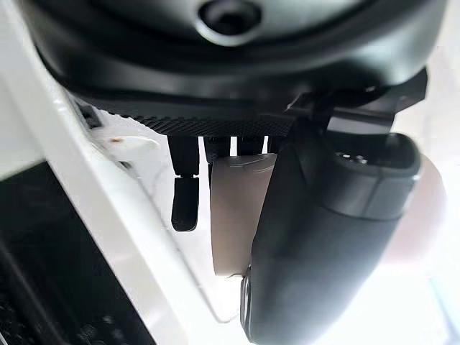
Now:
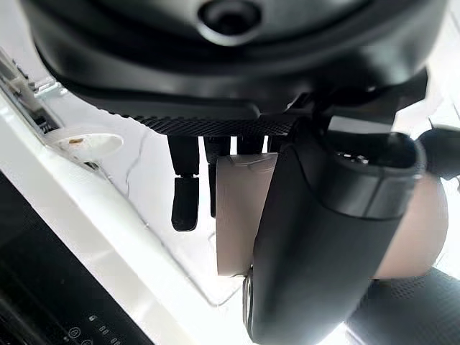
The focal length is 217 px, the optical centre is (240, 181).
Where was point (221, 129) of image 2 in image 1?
on the gripper
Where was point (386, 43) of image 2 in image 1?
on the gripper
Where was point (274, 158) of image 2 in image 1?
on the gripper
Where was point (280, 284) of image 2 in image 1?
on the gripper
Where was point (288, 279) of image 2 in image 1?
on the gripper
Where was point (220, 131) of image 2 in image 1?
on the gripper
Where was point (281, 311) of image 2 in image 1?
on the gripper
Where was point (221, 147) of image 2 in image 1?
on the gripper
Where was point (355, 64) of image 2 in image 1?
on the gripper
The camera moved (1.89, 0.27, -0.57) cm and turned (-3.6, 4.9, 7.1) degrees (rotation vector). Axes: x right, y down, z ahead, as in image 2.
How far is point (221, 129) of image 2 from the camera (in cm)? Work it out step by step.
Match in image 1: it moves with the camera, so can't triangulate
Estimated depth ≈ 9.4 cm
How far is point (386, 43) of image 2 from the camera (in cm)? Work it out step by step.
Match in image 1: it moves with the camera, so can't triangulate
Estimated depth ≈ 4.2 cm
